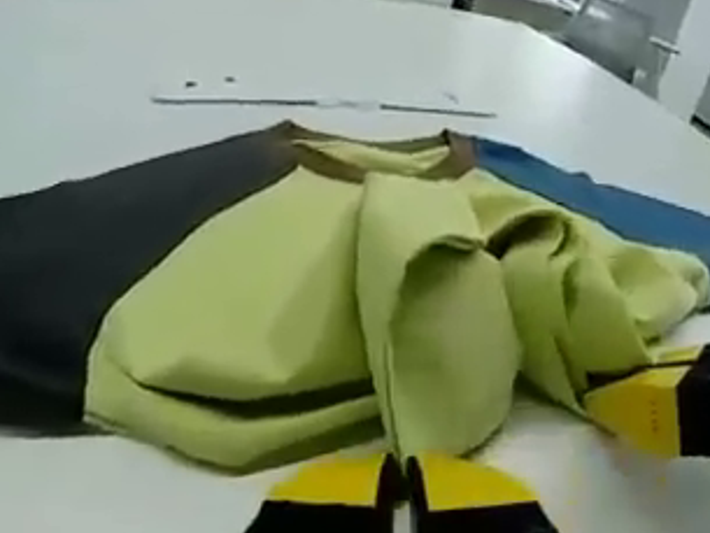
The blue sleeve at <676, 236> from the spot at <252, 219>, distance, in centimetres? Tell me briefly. Best guess: 28.3cm.
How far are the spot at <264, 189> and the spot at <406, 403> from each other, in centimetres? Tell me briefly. It's about 15.2cm.
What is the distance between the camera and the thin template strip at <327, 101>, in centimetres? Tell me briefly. 36.2cm.
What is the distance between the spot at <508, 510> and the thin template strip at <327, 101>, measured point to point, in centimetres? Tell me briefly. About 33.2cm, straight-line.
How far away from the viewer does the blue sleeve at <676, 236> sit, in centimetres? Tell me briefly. 29.5cm.
